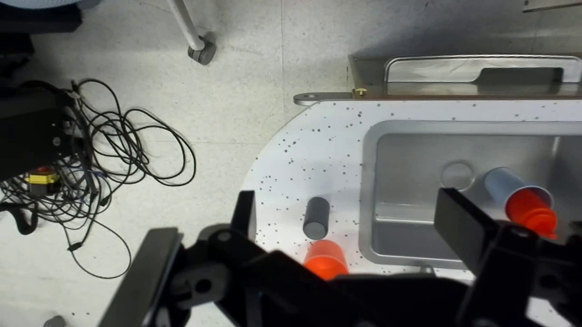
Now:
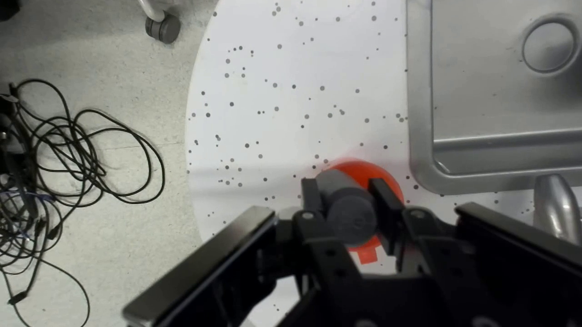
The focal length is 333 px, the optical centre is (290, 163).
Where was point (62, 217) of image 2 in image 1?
[111, 190]
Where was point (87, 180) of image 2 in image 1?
[133, 164]
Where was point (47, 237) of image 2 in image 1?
[99, 204]
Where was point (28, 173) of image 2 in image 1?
[86, 154]
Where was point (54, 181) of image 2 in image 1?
[106, 162]
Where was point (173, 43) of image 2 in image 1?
[209, 63]
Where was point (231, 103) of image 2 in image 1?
[262, 202]
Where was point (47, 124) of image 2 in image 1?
[102, 116]
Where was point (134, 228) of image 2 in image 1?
[169, 204]
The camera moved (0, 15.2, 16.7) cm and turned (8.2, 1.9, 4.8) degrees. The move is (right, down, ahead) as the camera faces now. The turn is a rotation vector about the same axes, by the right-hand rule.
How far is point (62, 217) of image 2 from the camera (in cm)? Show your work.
In image 1: (111, 190)
Lens distortion: small
Corrected for the turn = (111, 190) rotated by (-8.2, -1.9, -4.8) degrees = (97, 256)
Parallax in y = 256 - 217 = 39 px
Pixels from centre = 256 - 163 = 93 px
Depth = (focal length × move down - pixels from centre × move ahead) / parallax = (333 × 15.2 - 93 × 16.7) / 39 = (5061.6 - 1553.1) / 39 = 3508.5 / 39 = 90.0 cm
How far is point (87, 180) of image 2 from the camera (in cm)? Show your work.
In image 1: (133, 164)
Lens distortion: small
Corrected for the turn = (133, 164) rotated by (-8.2, -1.9, -4.8) degrees = (120, 226)
Parallax in y = 226 - 180 = 46 px
Pixels from centre = 226 - 163 = 63 px
Depth = (focal length × move down - pixels from centre × move ahead) / parallax = (333 × 15.2 - 63 × 16.7) / 46 = (5061.6 - 1052.1) / 46 = 4009.5 / 46 = 87.2 cm
